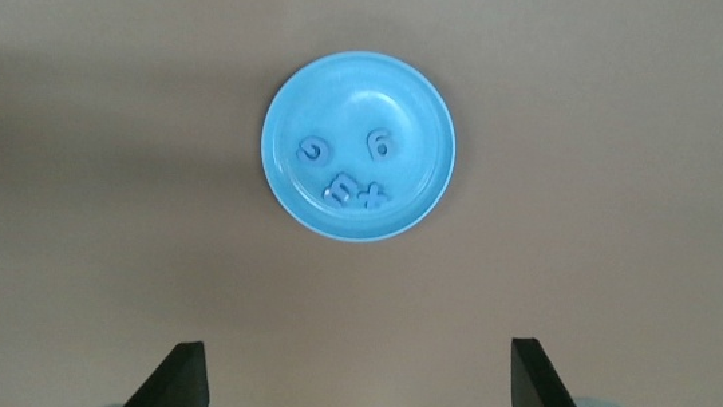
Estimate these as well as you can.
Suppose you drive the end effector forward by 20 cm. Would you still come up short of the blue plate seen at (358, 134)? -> yep
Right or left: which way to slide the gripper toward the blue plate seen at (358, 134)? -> left
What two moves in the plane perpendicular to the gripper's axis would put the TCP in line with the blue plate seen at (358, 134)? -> 2.2 cm left, 4.2 cm up
